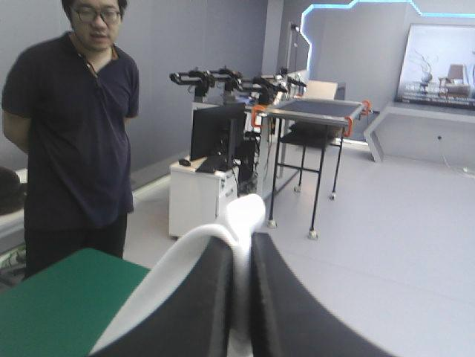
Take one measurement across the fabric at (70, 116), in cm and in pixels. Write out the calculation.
True span ≈ 65.2 cm
Endpoints: (70, 41), (70, 228)
Span in pixels = 228 − 41 = 187 px
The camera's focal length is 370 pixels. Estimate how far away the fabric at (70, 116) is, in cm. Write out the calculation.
Depth = focal length × true span / span in pixels = 370 × 65.2 / 187 = 129.0 cm
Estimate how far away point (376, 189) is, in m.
4.100
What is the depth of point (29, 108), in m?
1.164
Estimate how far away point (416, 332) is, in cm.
200.8
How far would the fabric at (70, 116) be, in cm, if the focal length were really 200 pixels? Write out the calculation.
Depth = focal length × true span / span in pixels = 200 × 65.2 / 187 = 69.7 cm
